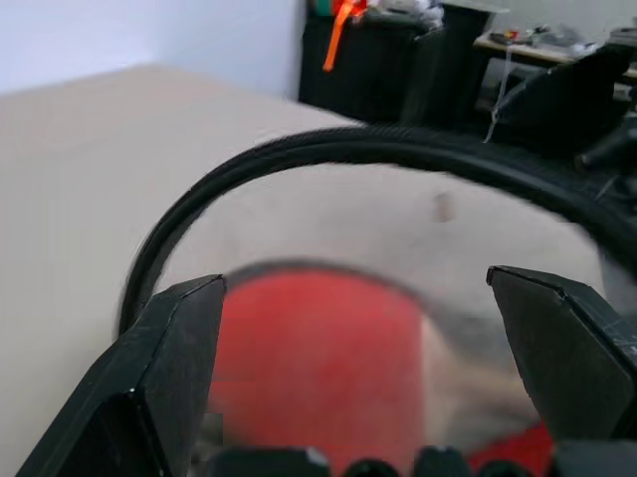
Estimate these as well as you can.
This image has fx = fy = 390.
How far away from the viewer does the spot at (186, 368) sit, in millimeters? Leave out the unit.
74

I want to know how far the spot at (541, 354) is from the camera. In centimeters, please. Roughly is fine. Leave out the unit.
8

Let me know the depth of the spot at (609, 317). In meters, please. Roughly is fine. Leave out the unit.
0.07

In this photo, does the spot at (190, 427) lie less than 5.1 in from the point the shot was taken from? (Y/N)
Y

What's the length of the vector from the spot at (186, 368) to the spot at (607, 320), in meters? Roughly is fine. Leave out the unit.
0.08

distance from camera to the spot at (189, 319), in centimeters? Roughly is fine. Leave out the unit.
8

